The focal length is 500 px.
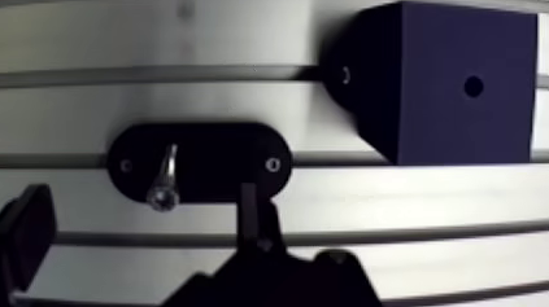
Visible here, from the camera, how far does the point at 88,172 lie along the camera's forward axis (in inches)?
11.06

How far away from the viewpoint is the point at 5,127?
0.885 ft

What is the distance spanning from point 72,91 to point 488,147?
227 millimetres

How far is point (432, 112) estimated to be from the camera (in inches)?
8.56

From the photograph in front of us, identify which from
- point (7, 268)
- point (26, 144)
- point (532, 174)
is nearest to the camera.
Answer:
point (7, 268)

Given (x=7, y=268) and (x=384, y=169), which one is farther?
(x=384, y=169)

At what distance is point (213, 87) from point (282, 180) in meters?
0.065

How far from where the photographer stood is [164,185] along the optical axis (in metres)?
0.233

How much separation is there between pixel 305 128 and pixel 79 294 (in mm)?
179

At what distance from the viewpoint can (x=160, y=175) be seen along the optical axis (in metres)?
0.242

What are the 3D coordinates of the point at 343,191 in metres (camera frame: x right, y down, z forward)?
(0.041, 0.022, 0.297)

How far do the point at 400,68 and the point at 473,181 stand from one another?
12.8cm

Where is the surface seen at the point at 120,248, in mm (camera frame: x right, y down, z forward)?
(-94, 59, 293)

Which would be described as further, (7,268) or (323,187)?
(323,187)

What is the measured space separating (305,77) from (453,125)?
0.099 m

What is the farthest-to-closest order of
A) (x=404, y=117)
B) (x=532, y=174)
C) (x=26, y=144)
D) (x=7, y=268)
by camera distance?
(x=532, y=174)
(x=26, y=144)
(x=404, y=117)
(x=7, y=268)

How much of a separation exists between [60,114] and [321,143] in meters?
0.154

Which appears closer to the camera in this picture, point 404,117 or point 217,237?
point 404,117

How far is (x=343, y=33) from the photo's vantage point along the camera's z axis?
0.276 metres

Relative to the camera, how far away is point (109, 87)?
0.271 meters

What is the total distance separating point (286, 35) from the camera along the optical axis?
27.4cm

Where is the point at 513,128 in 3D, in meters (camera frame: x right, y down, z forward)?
(0.117, -0.012, 0.223)

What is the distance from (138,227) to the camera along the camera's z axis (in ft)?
0.952
